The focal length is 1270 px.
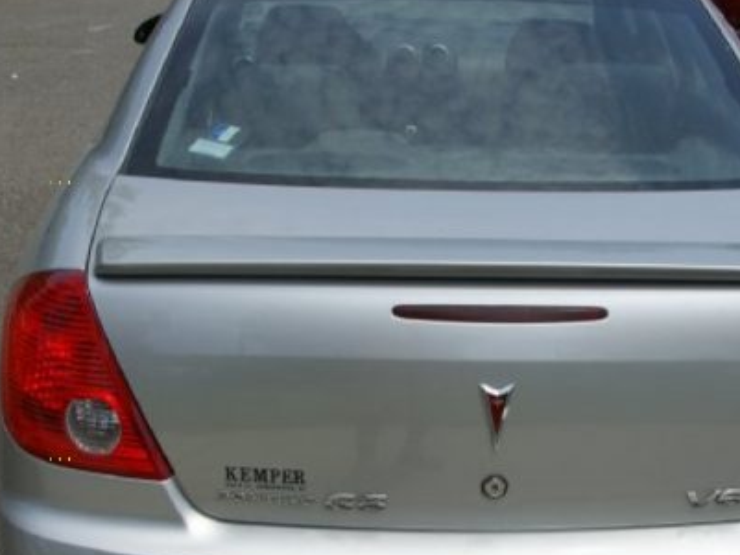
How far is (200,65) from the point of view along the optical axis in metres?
2.88

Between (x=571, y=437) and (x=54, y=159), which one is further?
(x=54, y=159)

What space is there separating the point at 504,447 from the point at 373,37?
125 centimetres

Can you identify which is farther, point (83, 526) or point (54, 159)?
point (54, 159)

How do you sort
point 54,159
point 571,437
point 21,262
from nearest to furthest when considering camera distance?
point 571,437 → point 21,262 → point 54,159

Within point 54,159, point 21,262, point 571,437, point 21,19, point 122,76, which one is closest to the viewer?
point 571,437

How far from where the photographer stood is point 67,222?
2388 mm

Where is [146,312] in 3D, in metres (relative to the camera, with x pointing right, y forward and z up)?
(-0.36, 2.09, -0.06)

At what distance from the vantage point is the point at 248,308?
6.72 feet

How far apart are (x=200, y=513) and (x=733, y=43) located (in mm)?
1807

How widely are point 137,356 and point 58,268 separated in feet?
0.85

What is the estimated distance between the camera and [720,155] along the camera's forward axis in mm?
2669

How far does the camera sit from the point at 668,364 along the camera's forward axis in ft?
6.71

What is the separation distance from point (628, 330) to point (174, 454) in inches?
30.4

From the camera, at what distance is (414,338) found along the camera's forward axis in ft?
6.62

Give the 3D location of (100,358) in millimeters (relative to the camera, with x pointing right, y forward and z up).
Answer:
(-445, 2120, -135)

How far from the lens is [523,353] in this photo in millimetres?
2020

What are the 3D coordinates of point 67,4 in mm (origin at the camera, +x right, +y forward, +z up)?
(-3301, 14291, 2971)

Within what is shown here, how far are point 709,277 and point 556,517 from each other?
1.55ft

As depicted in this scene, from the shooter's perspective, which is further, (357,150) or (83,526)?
(357,150)

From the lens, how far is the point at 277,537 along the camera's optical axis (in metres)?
2.08

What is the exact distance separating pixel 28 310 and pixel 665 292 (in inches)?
42.9

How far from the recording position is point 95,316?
2.13m
